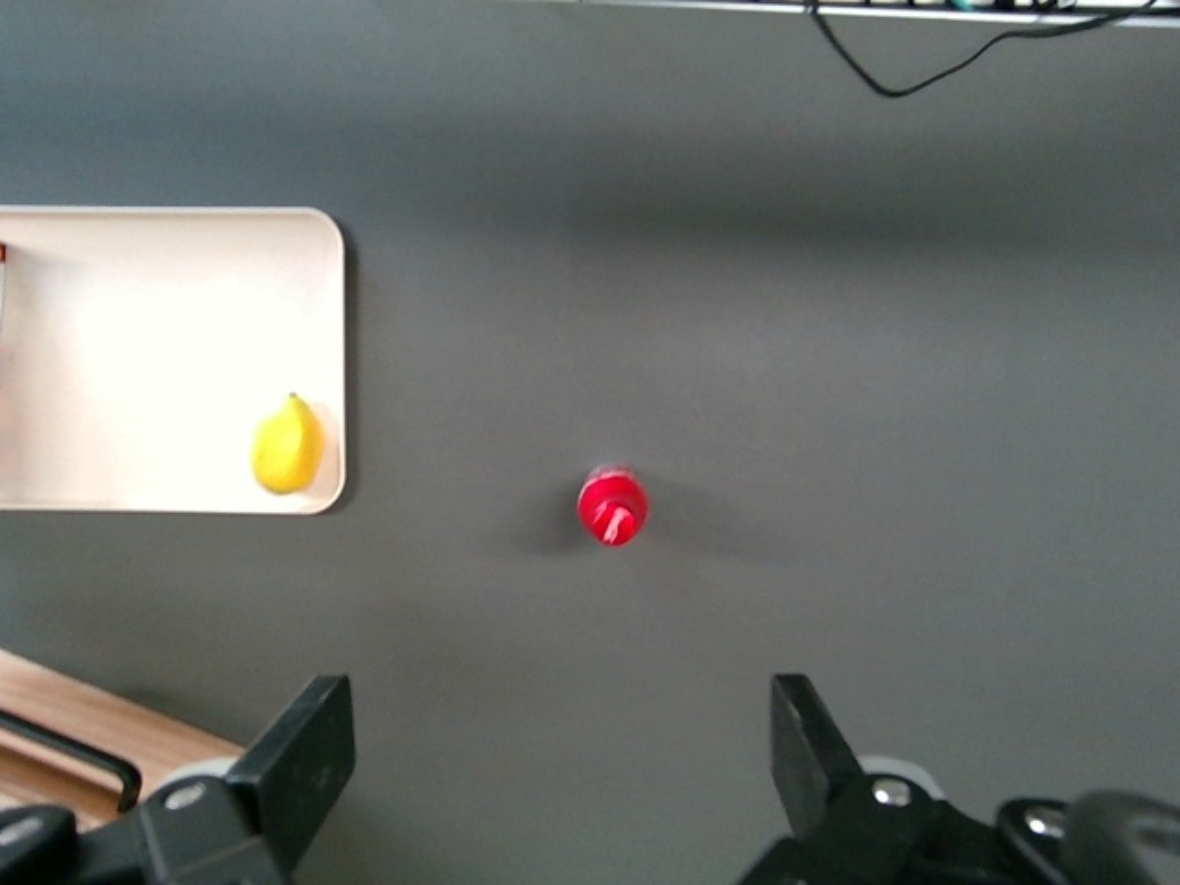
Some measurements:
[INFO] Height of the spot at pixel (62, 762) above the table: 12.1 cm.
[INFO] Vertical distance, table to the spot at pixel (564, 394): 0.0 cm.
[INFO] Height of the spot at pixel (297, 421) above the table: 3.1 cm.
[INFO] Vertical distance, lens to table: 63.1 cm.
